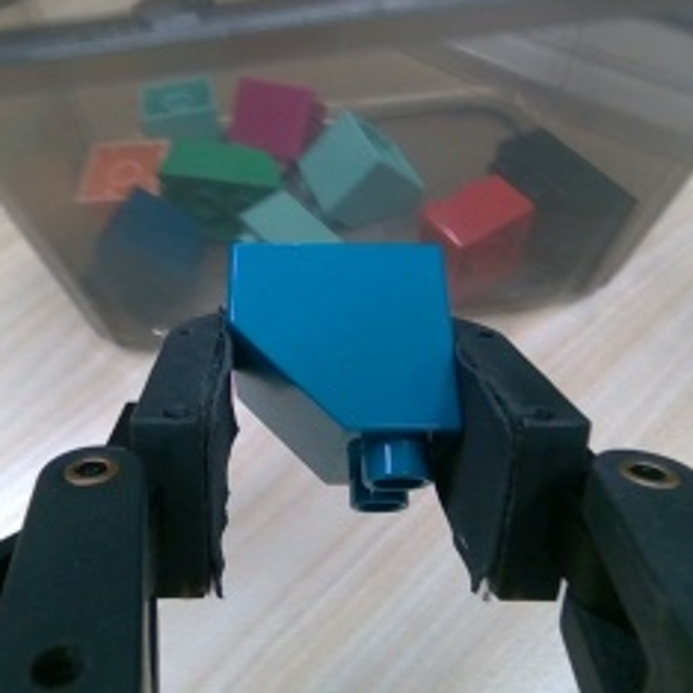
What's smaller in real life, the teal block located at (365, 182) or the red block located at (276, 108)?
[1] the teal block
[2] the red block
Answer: [2] the red block
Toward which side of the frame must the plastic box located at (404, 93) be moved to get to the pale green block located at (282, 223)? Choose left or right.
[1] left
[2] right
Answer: [1] left
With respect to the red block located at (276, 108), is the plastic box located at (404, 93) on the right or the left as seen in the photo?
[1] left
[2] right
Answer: [2] right
